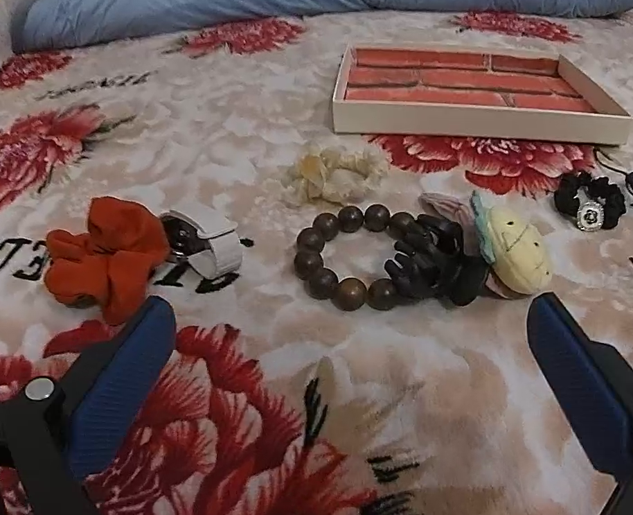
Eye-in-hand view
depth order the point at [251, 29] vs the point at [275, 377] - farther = the point at [251, 29]
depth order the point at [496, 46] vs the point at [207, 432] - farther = the point at [496, 46]
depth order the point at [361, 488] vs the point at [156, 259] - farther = the point at [156, 259]
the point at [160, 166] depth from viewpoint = 392 mm
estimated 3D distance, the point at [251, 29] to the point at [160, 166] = 541 mm
